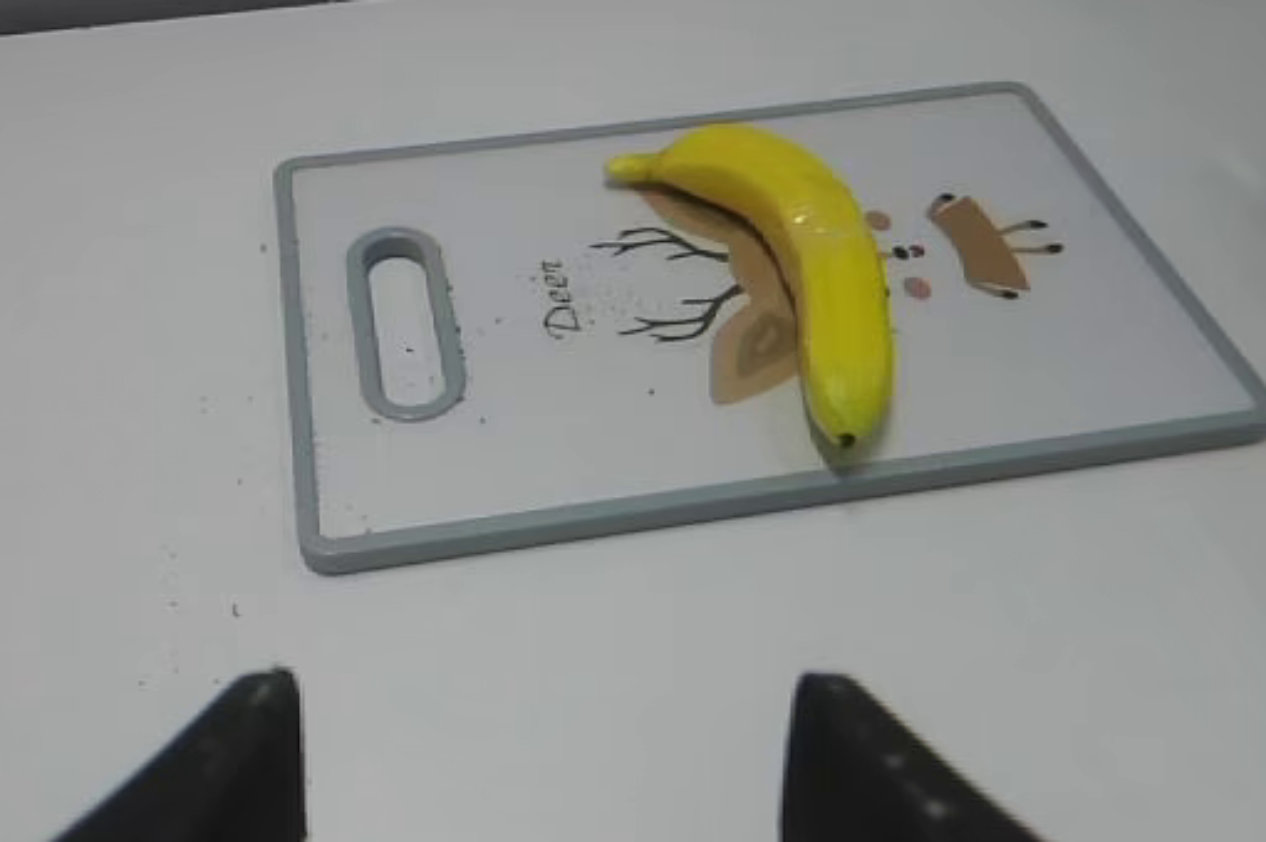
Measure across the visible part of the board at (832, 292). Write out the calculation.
Actual size: about 36.3 cm
Edge pixels: (287, 370), (1153, 247)
Size in the image = sqrt((1153 - 287)^2 + (370 - 247)^2) = 875 px
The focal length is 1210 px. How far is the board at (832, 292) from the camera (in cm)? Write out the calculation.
Depth = focal length * actual size / size in the image = 1210 * 36.3 / 875 = 50.2 cm
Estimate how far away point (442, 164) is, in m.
0.553
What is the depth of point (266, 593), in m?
0.412
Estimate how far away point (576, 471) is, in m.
0.440
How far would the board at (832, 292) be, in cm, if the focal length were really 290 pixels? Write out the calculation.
Depth = focal length * actual size / size in the image = 290 * 36.3 / 875 = 12.0 cm
